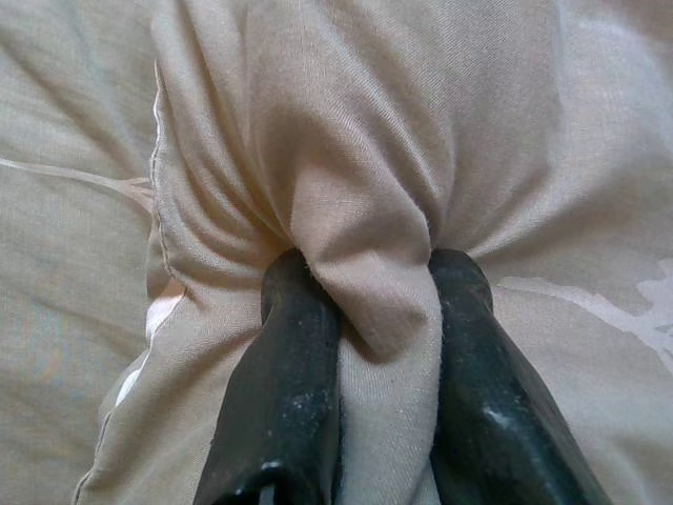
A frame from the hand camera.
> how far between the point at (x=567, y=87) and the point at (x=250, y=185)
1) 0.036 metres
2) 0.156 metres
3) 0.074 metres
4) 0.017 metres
3
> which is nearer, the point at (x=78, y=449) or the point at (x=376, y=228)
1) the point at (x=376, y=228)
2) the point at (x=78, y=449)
1
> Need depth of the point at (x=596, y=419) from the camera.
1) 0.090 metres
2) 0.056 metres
1
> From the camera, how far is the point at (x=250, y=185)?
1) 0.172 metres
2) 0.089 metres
2
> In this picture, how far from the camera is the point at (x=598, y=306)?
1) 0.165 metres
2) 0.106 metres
2
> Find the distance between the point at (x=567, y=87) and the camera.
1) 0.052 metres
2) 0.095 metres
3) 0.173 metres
2
